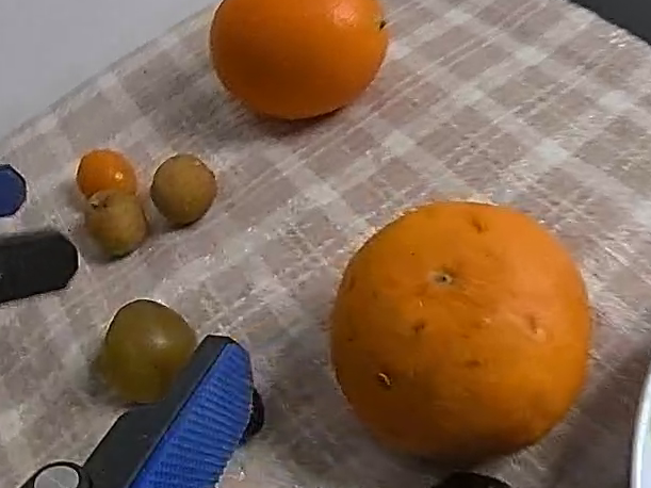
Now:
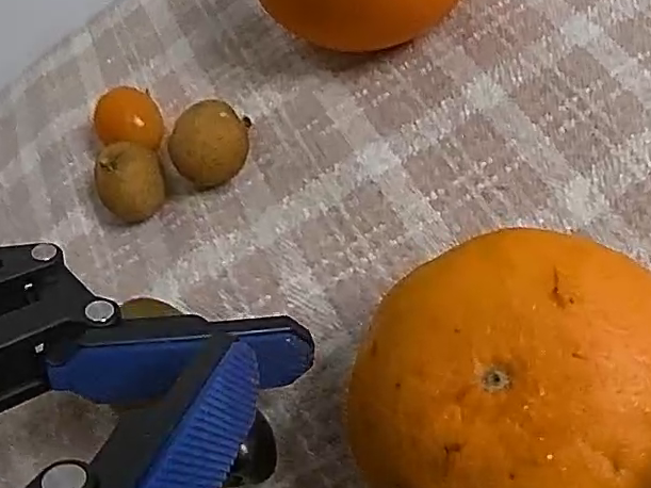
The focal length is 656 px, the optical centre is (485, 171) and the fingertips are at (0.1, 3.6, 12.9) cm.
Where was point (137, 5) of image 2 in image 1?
[97, 92]
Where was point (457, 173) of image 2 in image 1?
[385, 199]
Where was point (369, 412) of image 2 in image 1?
[353, 331]
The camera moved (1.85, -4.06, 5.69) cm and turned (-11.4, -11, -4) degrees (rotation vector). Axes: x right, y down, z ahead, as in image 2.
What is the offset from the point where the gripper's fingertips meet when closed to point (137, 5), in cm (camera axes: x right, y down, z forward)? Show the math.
Match in image 1: (97, 92)
Lens distortion: too large to triangulate
Depth by eye: about 25.8 cm
Right of the camera: about -15.6 cm
Down from the camera: about -7.4 cm
From the fingertips = (right, down, depth) - fingertips = (-15.6, -7.4, 25.8) - (0.1, 3.6, 12.9) = (-15.7, -11.0, 12.9) cm
Between the fingers? no
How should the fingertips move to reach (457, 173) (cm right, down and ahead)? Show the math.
Match in image 1: (385, 199)
Lens distortion: small
With the camera's turn undone = (385, 199) rotated by (11.4, 11, 4) degrees = (514, 65)
Parallax in y = 65 - 173 = -108 px
Pixels from centre = 65 - 171 = -106 px
Depth = (focal length * move down - pixels from centre * move ahead) / parallax = (656 * (-4.06) - (-106) * 5.69) / (-108) = (-2663.36 - (-603.14)) / (-108) = -2060.22 / (-108) = 19.1 cm
Right of the camera = (x - centre x) * depth / focal length = (457 - 485) * 19.1 / 656 = -0.8 cm
Down from the camera = (y - centre y) * depth / focal length = (173 - 171) * 19.1 / 656 = 0.1 cm
From the fingertips = (right, down, depth) - fingertips = (-0.8, 0.1, 19.1) - (0.1, 3.6, 12.9) = (-0.9, -3.5, 6.2) cm
Between the fingers? no
